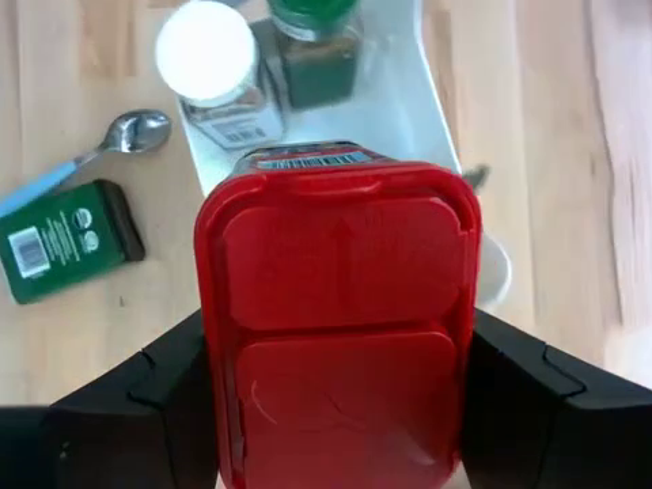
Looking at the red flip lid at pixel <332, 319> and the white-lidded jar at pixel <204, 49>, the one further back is the white-lidded jar.
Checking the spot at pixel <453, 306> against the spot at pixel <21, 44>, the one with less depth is the spot at pixel <453, 306>.
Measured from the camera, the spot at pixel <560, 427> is 6.5 centimeters away.
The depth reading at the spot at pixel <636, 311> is 30.5 centimeters.
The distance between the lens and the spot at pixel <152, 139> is 29.7 centimeters.
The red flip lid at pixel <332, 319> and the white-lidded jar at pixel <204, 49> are 16.5 centimeters apart.
